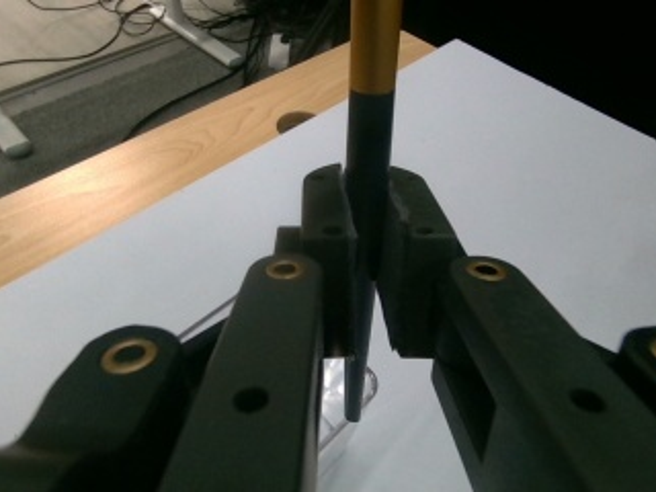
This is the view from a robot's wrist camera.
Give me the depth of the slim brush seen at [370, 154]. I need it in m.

0.096 metres.

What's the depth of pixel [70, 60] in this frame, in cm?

155.7 centimetres.

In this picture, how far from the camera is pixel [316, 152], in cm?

38.0 centimetres.

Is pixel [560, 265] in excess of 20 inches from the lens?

No.

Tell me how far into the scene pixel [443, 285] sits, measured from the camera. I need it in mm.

81 millimetres.

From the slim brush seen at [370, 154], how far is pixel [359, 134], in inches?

0.2 inches.

